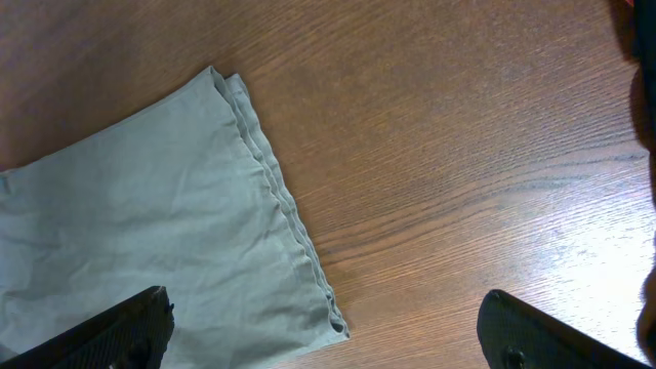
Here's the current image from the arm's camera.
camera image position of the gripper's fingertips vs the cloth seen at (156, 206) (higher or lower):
lower
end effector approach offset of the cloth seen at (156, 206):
21 centimetres
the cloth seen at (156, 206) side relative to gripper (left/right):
left
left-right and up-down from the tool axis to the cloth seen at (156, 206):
17 centimetres to the left, 8 centimetres down
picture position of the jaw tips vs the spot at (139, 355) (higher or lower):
higher
